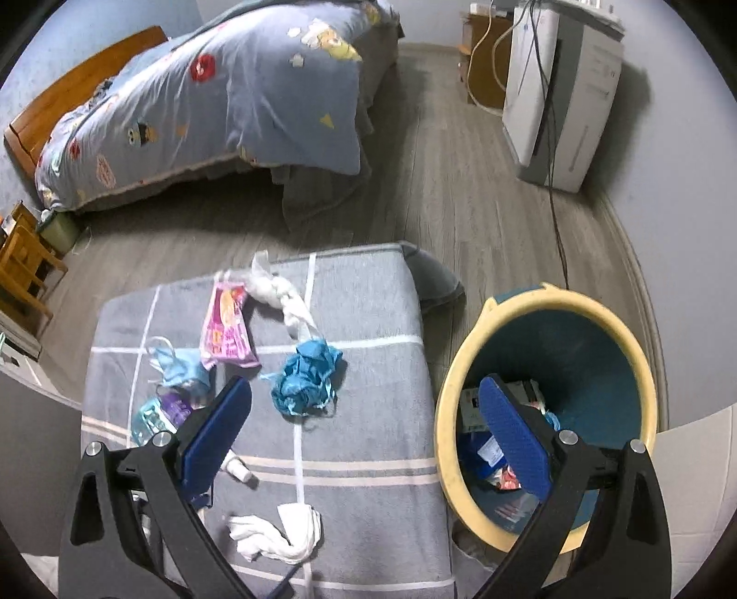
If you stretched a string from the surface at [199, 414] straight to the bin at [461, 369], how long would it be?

approx. 20 centimetres

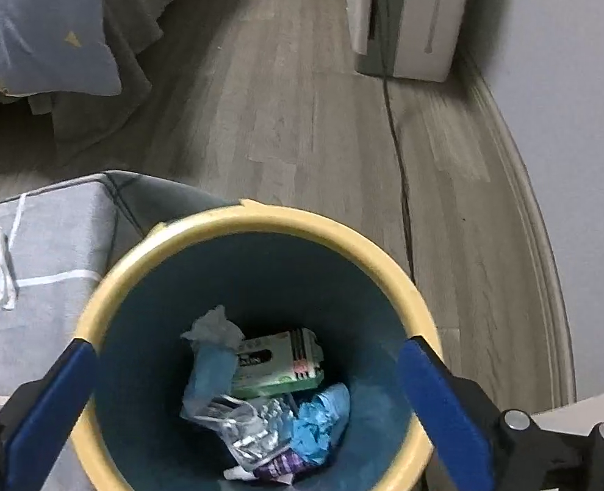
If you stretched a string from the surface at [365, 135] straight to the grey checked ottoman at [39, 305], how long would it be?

approx. 63 centimetres

